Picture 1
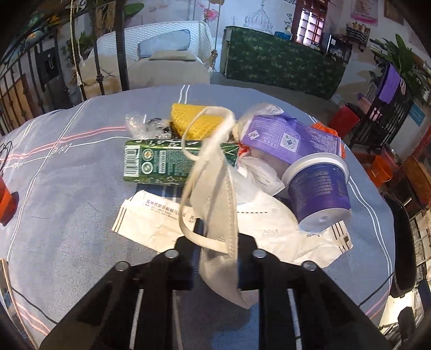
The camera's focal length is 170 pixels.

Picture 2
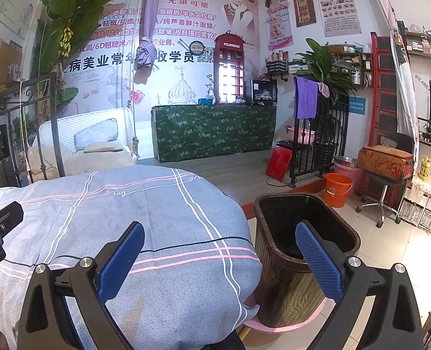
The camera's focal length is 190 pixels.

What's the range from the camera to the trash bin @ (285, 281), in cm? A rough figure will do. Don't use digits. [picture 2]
twenty-nine centimetres

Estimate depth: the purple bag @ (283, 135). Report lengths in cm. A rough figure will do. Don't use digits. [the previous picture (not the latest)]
twenty centimetres

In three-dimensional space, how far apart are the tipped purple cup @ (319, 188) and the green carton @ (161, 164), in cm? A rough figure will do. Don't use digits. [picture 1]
sixteen centimetres

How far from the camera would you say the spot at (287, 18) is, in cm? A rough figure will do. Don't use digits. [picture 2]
two hundred seven centimetres

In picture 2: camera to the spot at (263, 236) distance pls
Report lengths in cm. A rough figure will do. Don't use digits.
thirty-five centimetres

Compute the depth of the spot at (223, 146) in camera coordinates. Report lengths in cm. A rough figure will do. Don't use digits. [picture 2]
two hundred sixty centimetres

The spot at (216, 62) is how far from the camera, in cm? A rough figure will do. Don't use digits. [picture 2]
two hundred fifty-five centimetres

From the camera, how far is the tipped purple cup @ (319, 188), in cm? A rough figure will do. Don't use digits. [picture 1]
fourteen centimetres

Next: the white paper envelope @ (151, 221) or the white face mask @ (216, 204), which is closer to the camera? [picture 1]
the white face mask

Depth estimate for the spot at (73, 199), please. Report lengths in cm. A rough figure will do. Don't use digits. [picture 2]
forty-two centimetres

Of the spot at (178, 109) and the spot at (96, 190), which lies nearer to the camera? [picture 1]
the spot at (96, 190)

